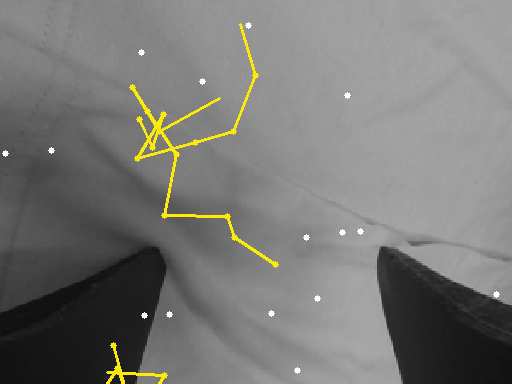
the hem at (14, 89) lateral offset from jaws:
Left: 7.4 centimeters
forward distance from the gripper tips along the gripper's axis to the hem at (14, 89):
2.0 centimeters
